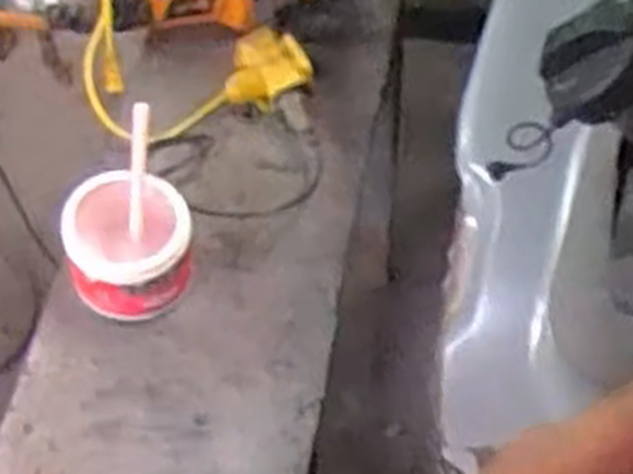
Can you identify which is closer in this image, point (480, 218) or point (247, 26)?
point (480, 218)

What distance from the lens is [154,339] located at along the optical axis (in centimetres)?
95.6

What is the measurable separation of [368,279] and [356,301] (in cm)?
13.9

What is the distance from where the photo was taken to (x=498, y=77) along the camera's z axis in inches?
30.98

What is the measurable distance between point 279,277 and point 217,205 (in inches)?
3.64

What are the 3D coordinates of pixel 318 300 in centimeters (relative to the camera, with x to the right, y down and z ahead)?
(0.2, 5.4, 96.3)

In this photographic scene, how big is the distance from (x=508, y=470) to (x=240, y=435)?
0.620 metres

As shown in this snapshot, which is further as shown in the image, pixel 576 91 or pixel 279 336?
pixel 279 336

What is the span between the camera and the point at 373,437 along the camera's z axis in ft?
5.168

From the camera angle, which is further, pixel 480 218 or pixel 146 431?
pixel 146 431

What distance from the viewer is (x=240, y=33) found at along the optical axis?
44.48 inches

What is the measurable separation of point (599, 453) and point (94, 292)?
67.6 centimetres

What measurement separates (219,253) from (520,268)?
32.9cm

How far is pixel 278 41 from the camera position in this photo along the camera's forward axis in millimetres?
1085

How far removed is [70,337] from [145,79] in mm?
303

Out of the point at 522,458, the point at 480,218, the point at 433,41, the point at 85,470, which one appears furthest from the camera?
the point at 433,41

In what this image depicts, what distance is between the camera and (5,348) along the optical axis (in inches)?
62.71

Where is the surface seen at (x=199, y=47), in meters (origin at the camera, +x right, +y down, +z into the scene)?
(-0.115, -0.187, 1.138)

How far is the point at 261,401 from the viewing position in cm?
93.2

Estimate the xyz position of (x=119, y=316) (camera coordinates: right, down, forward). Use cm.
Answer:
(-16.5, 6.7, 95.0)

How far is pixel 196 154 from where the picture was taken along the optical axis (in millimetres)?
1052

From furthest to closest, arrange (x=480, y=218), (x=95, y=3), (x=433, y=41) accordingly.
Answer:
(x=433, y=41), (x=95, y=3), (x=480, y=218)

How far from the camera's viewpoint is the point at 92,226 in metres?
1.052
